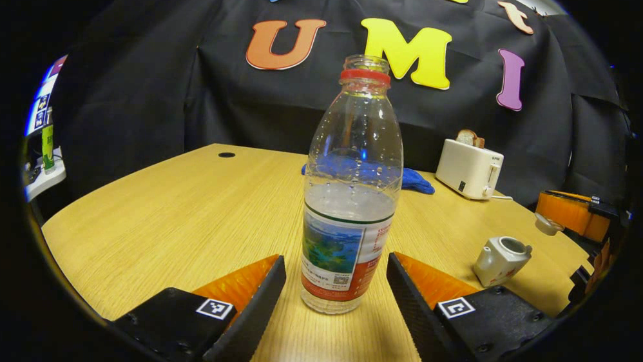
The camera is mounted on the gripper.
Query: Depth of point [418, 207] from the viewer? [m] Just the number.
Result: 0.371
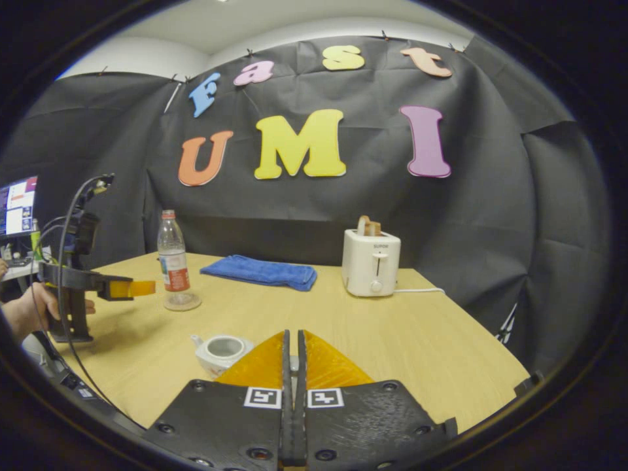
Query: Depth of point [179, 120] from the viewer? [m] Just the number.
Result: 0.890
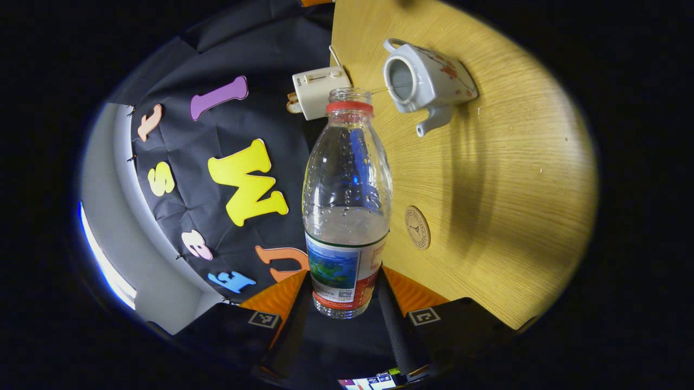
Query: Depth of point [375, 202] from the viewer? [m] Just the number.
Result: 0.099
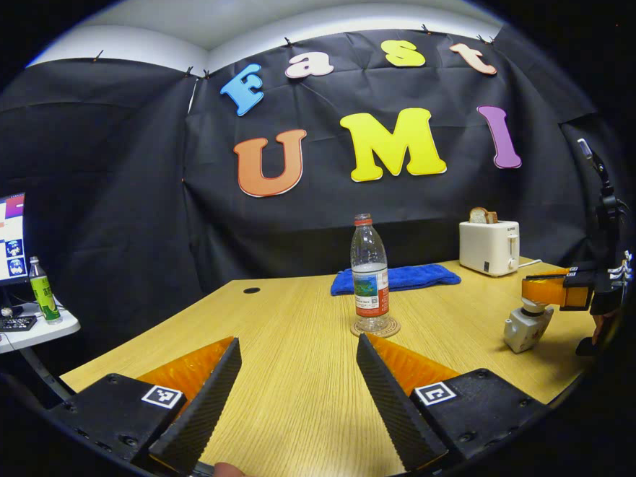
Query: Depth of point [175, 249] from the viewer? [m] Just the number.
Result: 0.770
